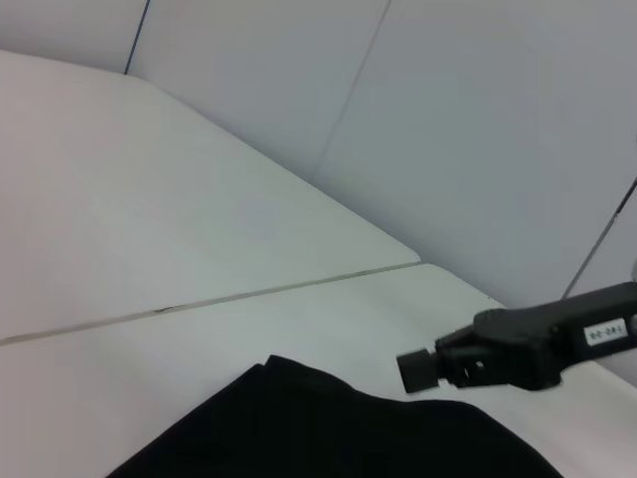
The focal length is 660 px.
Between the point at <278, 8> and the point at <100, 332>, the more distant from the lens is the point at <278, 8>.
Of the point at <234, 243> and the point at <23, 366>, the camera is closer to the point at <23, 366>.
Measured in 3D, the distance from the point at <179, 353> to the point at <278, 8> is 68.7 cm.
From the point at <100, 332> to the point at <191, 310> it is 8.3 cm.
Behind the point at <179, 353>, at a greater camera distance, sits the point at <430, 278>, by 37.1 cm.
